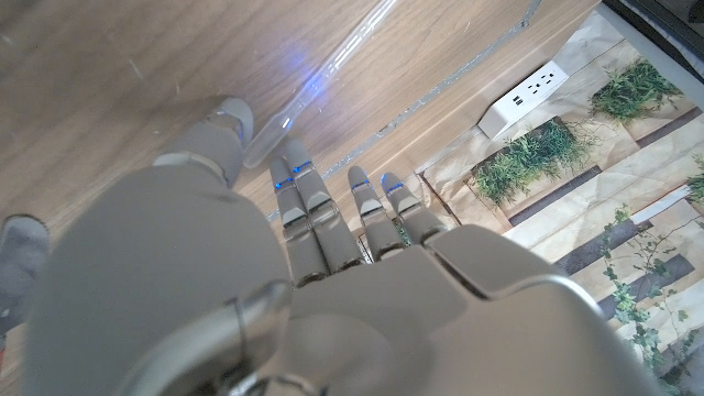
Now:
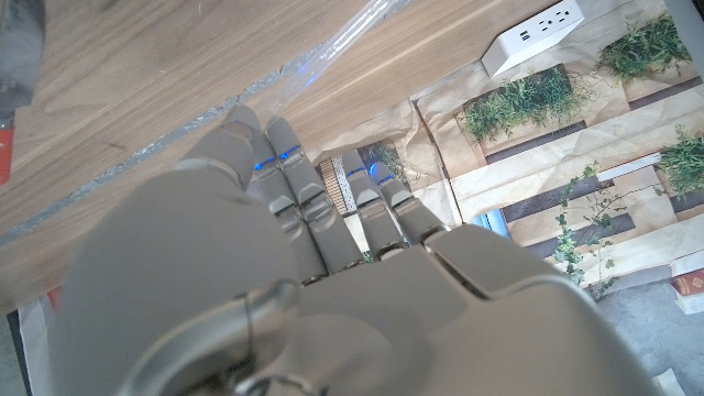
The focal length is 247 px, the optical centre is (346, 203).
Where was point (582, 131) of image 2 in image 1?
[598, 176]
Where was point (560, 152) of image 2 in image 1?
[583, 200]
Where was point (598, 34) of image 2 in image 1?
[583, 85]
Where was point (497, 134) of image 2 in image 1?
[515, 194]
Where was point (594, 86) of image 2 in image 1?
[596, 131]
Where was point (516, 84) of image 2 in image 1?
[518, 141]
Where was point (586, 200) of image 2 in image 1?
[629, 247]
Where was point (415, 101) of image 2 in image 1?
[421, 173]
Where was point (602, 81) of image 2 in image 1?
[602, 126]
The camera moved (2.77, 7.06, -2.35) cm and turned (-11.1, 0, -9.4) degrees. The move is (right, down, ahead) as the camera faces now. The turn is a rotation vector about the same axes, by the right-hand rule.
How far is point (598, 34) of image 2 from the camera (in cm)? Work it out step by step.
Same point in image 1: (583, 85)
Lens distortion: small, but non-square pixels can throw off triangulation
Estimated depth ≈ 47.7 cm
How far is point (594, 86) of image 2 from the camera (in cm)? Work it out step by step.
Same point in image 1: (596, 131)
Lens distortion: small, but non-square pixels can throw off triangulation
Estimated depth ≈ 47.3 cm
